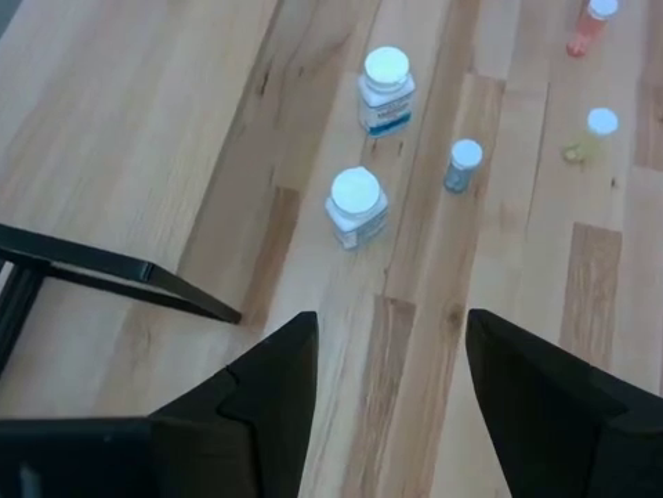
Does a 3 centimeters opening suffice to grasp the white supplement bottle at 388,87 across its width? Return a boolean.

False

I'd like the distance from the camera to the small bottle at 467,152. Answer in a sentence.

Along the camera's viewing axis, the small bottle at 467,152 is 39.3 centimeters out.

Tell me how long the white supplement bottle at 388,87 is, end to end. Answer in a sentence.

In real life, the white supplement bottle at 388,87 is about 8.5 centimeters long.

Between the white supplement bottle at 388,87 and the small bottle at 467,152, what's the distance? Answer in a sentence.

The white supplement bottle at 388,87 and the small bottle at 467,152 are 9.1 centimeters apart.

